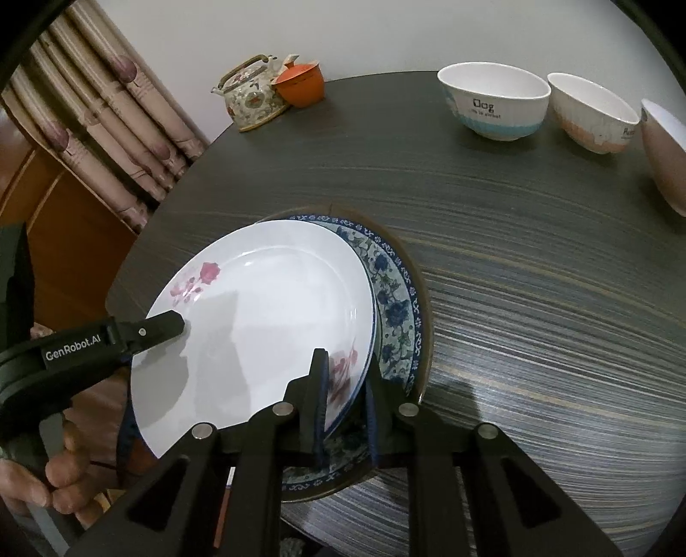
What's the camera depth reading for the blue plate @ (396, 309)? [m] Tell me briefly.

It's 0.131 meters away.

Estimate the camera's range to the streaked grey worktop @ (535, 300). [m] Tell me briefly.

I'd say 0.126 meters.

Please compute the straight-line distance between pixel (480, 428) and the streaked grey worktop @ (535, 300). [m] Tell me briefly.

Approximately 0.103 meters.

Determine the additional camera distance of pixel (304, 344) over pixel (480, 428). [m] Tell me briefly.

0.079 meters, approximately.

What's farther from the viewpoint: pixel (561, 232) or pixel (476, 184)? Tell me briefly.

Farther: pixel (476, 184)

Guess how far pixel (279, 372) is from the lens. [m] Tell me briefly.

That's 0.143 meters.

